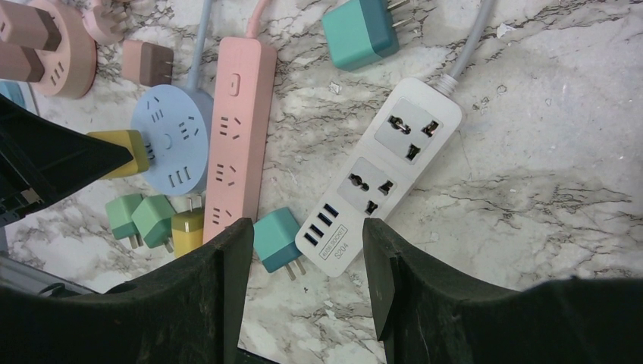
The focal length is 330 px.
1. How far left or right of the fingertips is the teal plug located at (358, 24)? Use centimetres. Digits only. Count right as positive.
3.2
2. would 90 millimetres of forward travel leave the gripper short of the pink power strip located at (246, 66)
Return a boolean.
True
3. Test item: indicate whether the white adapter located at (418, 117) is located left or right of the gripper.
right
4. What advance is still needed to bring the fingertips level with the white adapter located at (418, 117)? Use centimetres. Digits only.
8.8
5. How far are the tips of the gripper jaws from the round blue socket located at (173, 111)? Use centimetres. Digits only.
22.8
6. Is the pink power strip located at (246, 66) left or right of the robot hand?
left
